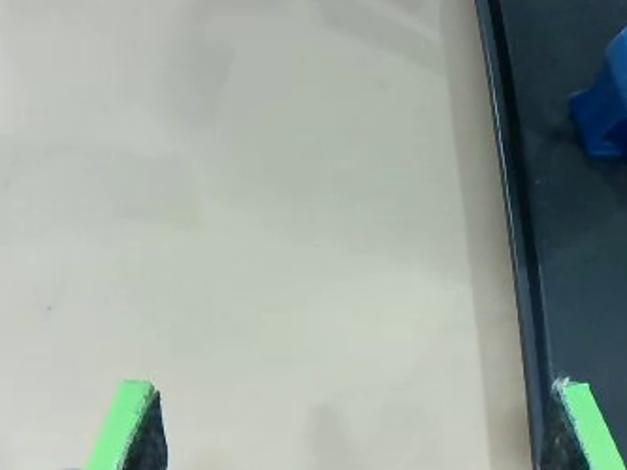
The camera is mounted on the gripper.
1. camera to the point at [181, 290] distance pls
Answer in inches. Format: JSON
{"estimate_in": 10.0}
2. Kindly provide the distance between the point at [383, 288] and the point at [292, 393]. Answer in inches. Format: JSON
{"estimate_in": 2.1}
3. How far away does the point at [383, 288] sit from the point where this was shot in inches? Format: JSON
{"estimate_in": 10.1}
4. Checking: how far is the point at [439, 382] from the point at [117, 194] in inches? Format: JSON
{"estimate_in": 5.6}
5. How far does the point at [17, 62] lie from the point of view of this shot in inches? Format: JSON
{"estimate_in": 10.2}
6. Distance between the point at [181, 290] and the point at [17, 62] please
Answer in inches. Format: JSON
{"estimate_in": 4.6}
